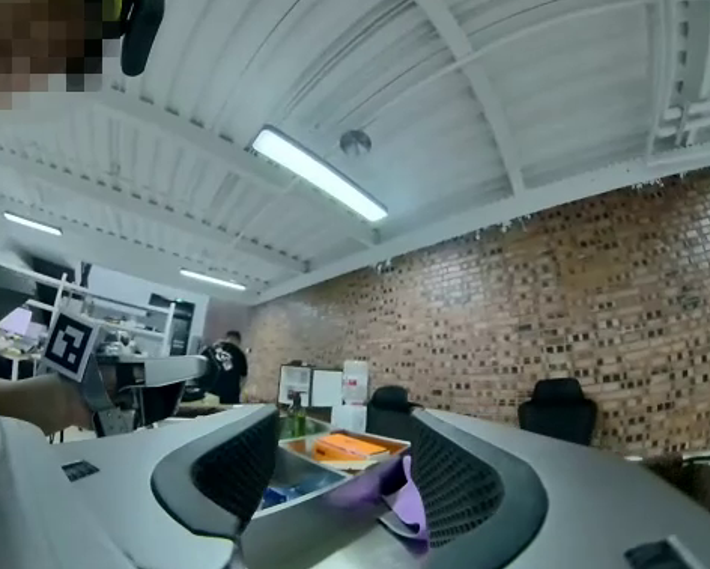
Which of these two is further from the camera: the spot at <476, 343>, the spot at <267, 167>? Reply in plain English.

The spot at <267, 167>.

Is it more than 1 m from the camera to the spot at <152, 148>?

yes

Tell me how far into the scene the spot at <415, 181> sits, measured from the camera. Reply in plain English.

Roughly 3.11 m.

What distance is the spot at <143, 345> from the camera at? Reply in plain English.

Estimated at 4.41 m.

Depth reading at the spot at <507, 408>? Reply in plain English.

It's 1.63 m away.

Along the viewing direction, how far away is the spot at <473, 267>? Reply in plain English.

Maybe 2.33 m.

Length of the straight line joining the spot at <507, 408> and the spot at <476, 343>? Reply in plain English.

~0.66 m

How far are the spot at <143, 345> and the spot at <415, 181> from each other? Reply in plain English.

Just about 7.16 m.

